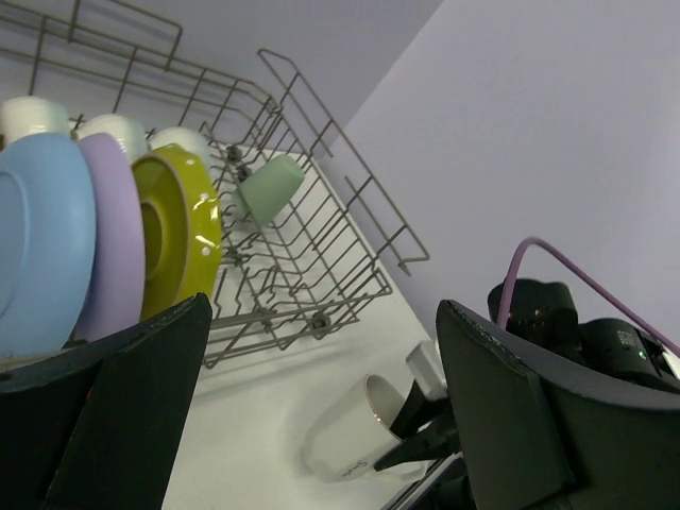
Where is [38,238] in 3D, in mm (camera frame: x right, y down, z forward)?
(-210, -13, 288)

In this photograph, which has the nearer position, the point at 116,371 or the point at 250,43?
the point at 116,371

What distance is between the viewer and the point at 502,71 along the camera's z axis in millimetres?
775

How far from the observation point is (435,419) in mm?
373

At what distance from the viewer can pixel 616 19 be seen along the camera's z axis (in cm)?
65.7

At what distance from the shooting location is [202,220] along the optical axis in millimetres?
357

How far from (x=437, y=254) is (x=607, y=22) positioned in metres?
0.49

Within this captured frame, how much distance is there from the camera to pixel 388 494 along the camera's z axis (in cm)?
57.2

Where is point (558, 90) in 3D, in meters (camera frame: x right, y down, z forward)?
(0.384, -0.291, 0.718)

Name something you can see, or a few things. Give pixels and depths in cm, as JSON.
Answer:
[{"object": "white mug", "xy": [342, 435], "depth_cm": 44.9}]

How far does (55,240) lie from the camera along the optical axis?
0.936 ft

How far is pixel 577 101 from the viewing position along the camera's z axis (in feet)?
2.30

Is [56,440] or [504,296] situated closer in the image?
[56,440]

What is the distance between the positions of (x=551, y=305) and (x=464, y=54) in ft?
2.12

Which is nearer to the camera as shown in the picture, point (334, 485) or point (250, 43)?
point (334, 485)

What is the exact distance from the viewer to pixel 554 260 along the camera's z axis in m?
0.75

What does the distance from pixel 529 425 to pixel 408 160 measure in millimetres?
883

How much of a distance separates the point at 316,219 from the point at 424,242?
242 millimetres
